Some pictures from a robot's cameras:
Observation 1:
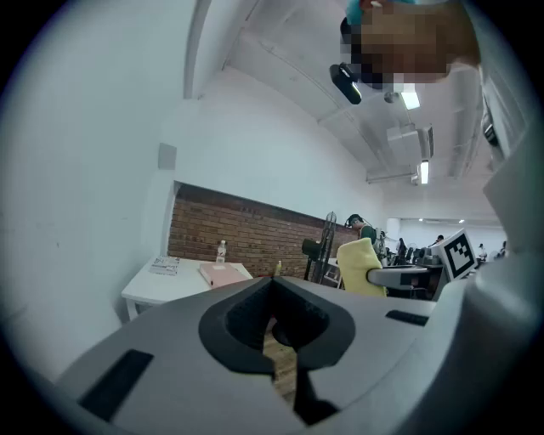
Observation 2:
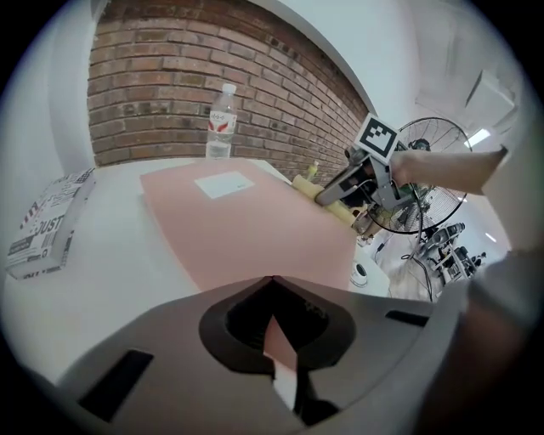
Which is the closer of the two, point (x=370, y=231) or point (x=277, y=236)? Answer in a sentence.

Of point (x=370, y=231) and point (x=277, y=236), the shallower in depth is point (x=277, y=236).

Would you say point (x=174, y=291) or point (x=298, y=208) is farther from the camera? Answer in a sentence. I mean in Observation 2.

Looking at point (x=174, y=291) and point (x=298, y=208), the one further back is point (x=298, y=208).

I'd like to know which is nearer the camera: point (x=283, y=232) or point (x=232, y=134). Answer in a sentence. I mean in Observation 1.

Depth-wise, of point (x=283, y=232) and point (x=232, y=134), the nearer is point (x=232, y=134).

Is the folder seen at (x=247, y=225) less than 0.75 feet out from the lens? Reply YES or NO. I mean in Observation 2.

YES

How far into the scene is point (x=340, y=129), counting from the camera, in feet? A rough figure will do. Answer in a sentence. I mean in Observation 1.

The z-distance from the camera to point (x=340, y=129) is 7 feet.

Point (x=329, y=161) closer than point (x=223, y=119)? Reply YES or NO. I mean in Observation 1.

NO

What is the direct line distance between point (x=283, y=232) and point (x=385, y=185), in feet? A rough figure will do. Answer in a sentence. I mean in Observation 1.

The estimated distance from point (x=385, y=185) to point (x=283, y=232) is 14 feet.

